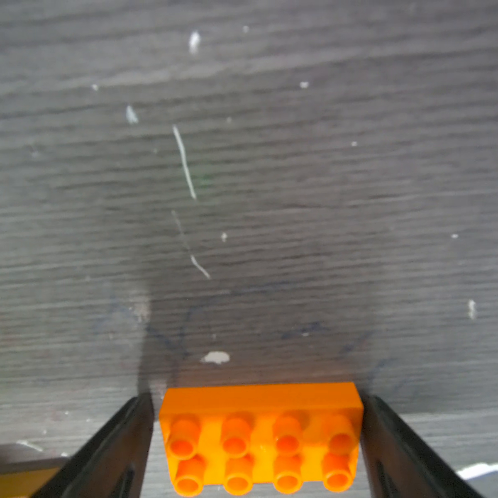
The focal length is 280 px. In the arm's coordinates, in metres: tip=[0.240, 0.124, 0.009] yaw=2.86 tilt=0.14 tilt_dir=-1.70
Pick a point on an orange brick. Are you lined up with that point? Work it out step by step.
Orange brick: at (261, 434)
Where the gripper would land: (266, 409)
Error right in the picture: about -0.001 m
Error up in the picture: about 0.000 m
Picture right, in the arm's axes = (cos(yaw), sin(yaw)) = (cos(2.86), sin(2.86)) = (-0.961, 0.278)
Picture up, in the arm's axes = (-sin(yaw), cos(yaw)) = (-0.278, -0.961)
Move = error right * picture right + error up * picture up = -0.001 * (-0.961, 0.278) + 0.000 * (-0.278, -0.961) = (0.001, 0.000) m
Goal = tip + move = (0.240, 0.124) + (0.001, 0.000) = (0.241, 0.124) m
Length of the move = sqrt(0.001^2 + 0.000^2) = 0.001 m
Lined up (within 0.02 m)? 0.001 < 0.02, so yes
